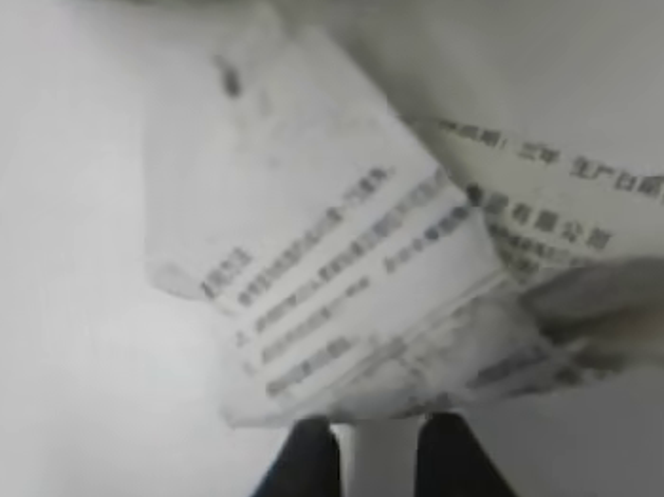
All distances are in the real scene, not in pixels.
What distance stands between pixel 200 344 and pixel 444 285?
39 mm

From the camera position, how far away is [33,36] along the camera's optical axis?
139 millimetres

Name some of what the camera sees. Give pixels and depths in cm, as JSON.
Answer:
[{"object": "waste paper", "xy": [425, 262], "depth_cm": 11.7}]

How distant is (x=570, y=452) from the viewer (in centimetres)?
13.0

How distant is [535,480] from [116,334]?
0.210 feet

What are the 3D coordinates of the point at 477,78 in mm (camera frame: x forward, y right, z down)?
(134, 21, -24)

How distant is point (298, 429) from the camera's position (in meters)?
0.112

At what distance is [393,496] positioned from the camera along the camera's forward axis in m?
0.132

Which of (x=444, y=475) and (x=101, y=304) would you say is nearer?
(x=444, y=475)

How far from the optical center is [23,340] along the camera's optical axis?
13.7 cm

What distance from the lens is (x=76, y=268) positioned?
5.40 inches

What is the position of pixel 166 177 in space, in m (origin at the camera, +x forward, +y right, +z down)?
(0.134, -0.023, -0.010)

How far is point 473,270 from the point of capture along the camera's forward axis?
0.116m

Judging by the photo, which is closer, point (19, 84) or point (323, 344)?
point (323, 344)

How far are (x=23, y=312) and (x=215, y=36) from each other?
4.8 centimetres

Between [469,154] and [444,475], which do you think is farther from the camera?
[469,154]

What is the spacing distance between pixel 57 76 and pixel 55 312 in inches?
1.34

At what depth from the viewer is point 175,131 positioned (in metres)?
0.135
